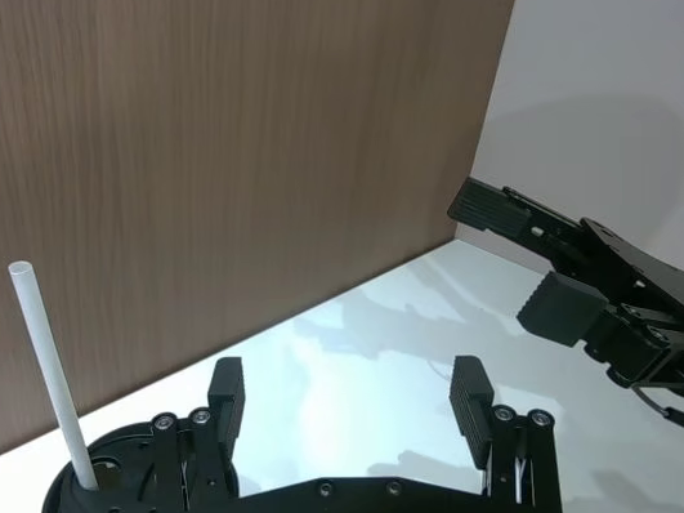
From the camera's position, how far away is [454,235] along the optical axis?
0.83 metres

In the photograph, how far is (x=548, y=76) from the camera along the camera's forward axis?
680mm

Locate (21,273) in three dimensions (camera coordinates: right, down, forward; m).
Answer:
(-0.107, 0.006, 0.165)

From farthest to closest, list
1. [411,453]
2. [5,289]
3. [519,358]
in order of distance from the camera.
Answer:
[519,358] → [411,453] → [5,289]

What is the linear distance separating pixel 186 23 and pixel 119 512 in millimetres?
294

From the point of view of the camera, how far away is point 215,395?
0.490 ft

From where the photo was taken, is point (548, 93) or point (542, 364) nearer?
point (542, 364)

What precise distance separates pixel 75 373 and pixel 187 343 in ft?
0.34

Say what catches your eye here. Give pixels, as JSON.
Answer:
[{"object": "straw", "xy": [47, 370]}]

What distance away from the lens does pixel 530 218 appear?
219mm

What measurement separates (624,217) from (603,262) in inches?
20.98

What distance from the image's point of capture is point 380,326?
1.876ft

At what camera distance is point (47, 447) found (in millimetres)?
364

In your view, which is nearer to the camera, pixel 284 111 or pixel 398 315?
pixel 284 111

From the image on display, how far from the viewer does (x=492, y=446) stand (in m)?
0.14

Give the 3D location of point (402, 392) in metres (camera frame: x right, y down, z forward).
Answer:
(0.057, 0.128, 0.474)

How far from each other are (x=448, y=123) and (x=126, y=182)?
0.45 m

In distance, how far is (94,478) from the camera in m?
0.23
